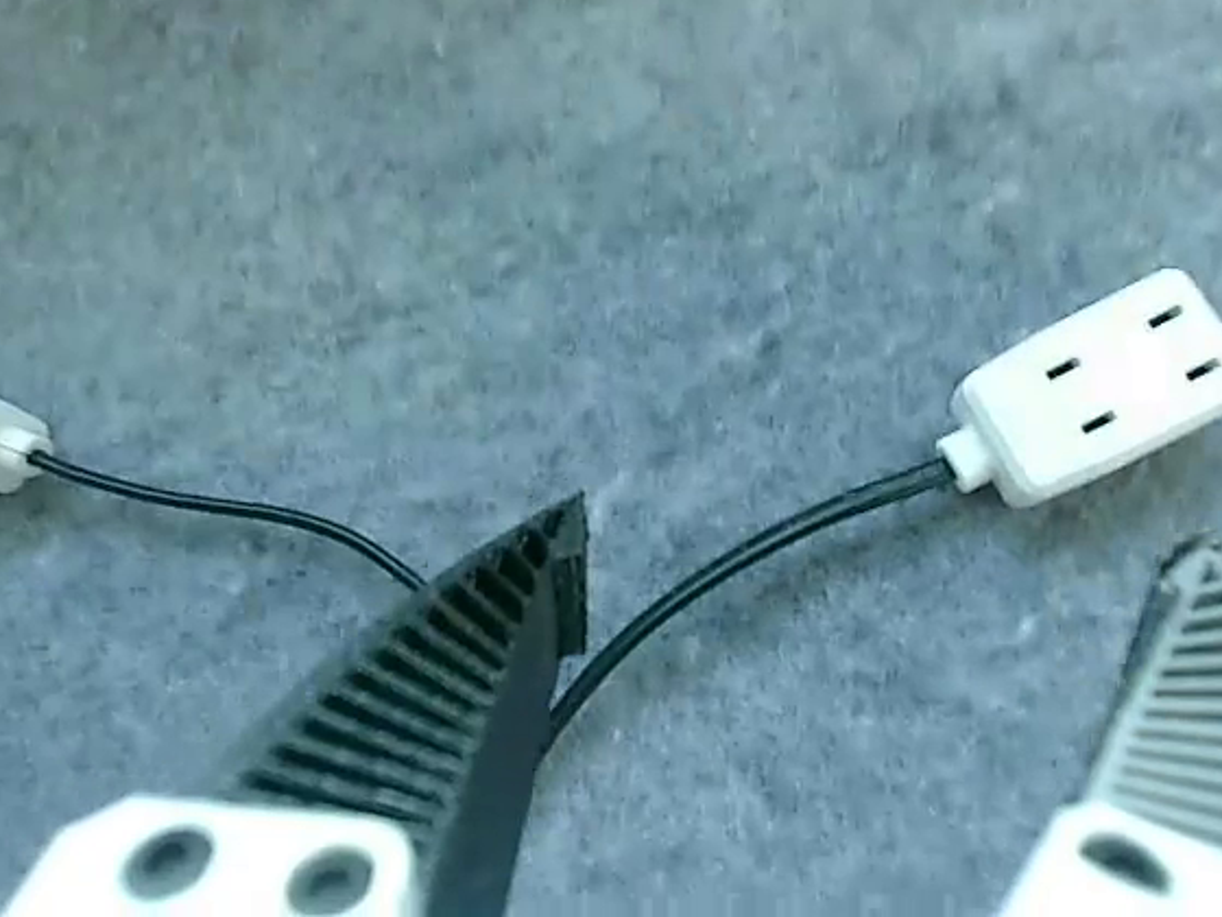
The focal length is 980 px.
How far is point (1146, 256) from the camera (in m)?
0.21
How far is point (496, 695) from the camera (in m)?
0.09
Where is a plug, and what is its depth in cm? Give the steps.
Location: (1144, 365)
Edge pixels: (1057, 327), (1125, 463)
Apparent size = sqrt((1125 - 1057)^2 + (463 - 327)^2) = 152 px
Physical size: about 2.8 cm
Depth = focal length * physical size / apparent size = 980 * 2.8 / 152 = 18.1 cm
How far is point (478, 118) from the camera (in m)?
0.24
